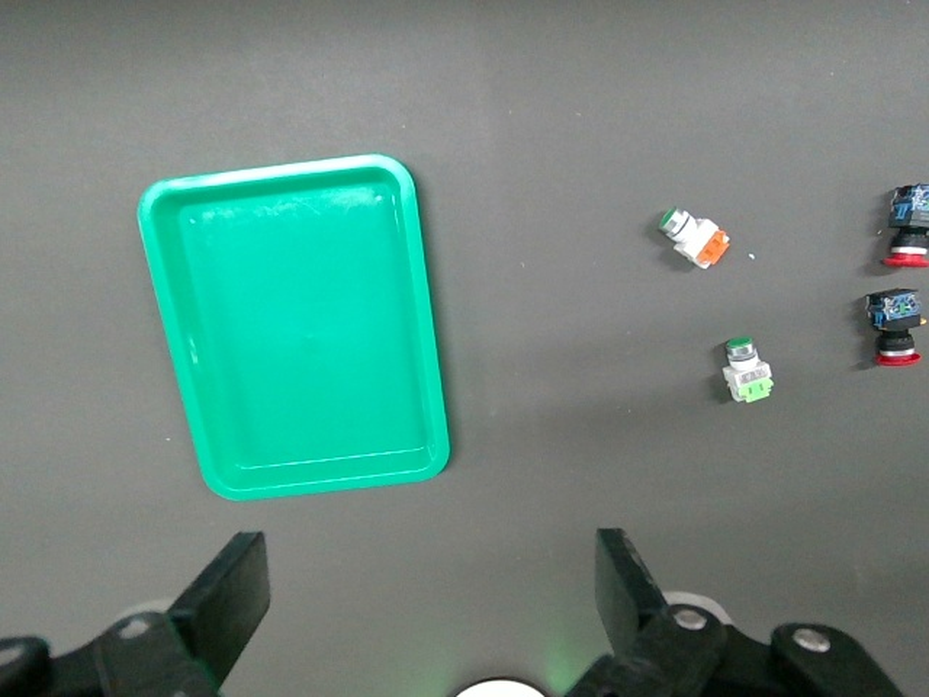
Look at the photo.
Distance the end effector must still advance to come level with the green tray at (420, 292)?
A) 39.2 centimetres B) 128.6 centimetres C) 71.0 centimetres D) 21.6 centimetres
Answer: A
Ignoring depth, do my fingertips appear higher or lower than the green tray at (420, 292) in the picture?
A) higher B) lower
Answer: B
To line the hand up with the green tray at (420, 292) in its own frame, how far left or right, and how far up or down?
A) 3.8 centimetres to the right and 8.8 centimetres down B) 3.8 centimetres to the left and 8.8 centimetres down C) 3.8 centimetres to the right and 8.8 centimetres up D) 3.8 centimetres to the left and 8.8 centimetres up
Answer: D
